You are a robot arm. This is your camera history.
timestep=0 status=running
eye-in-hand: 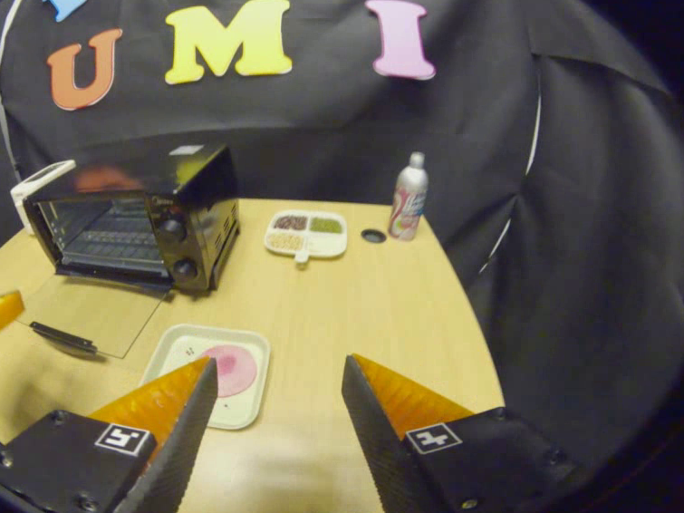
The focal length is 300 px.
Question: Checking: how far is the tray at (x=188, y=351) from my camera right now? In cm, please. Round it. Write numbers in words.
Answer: Thirty-two centimetres

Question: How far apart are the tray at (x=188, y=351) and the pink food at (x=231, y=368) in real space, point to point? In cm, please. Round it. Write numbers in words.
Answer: Seven centimetres

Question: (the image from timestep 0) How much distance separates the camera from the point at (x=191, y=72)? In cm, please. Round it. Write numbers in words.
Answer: Fifty-one centimetres

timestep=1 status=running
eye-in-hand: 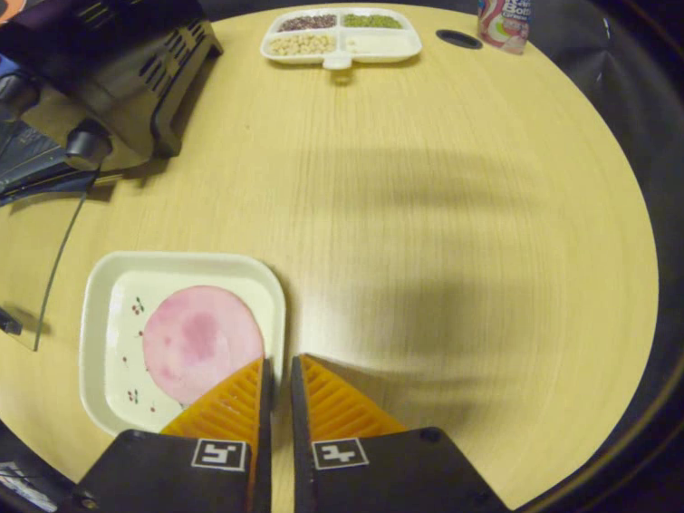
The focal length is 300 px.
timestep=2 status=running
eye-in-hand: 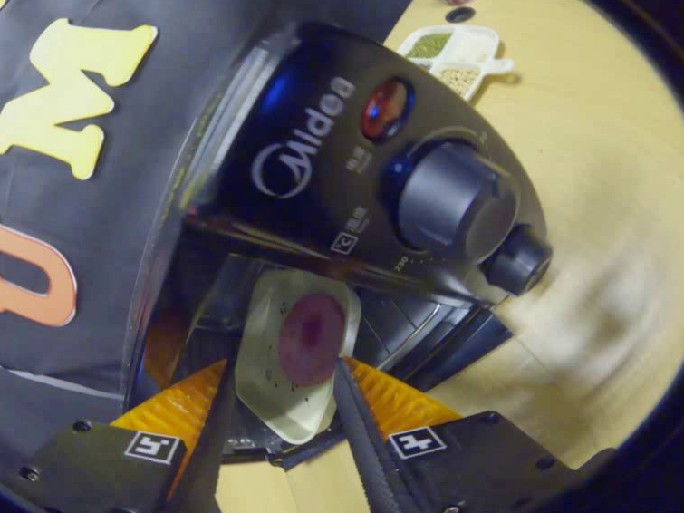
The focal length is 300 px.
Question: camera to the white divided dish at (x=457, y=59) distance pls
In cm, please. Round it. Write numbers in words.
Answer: Twenty-three centimetres

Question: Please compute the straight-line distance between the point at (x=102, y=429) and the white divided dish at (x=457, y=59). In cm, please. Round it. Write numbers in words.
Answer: Forty-two centimetres

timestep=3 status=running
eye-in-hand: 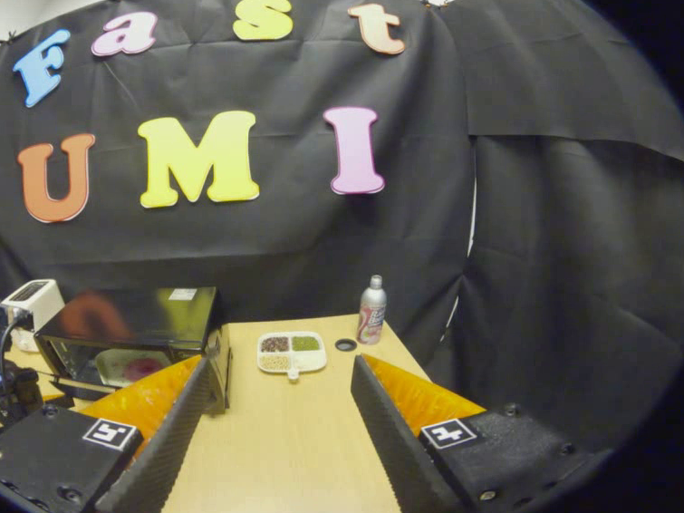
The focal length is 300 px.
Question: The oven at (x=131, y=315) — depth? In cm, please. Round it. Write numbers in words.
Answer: Forty-two centimetres

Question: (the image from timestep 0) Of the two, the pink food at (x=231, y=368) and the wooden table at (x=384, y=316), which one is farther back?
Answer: The wooden table

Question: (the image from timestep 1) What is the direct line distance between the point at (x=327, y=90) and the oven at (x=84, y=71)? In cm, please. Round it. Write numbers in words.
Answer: Eighteen centimetres

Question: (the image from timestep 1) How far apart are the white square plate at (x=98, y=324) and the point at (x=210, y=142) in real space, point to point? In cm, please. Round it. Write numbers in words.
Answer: Eighteen centimetres

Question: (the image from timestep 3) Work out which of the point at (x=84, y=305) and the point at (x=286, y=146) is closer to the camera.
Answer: The point at (x=84, y=305)

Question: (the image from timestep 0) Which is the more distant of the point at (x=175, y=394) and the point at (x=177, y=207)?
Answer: The point at (x=177, y=207)

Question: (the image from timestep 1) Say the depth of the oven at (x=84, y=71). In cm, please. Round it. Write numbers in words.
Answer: Eight centimetres

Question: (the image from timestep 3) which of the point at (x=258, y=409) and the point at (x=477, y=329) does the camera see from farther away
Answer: The point at (x=477, y=329)

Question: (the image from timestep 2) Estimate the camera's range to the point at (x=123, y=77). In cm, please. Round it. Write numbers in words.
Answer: Thirty centimetres

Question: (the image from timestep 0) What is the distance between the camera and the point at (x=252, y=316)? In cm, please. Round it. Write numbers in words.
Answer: Thirty-nine centimetres

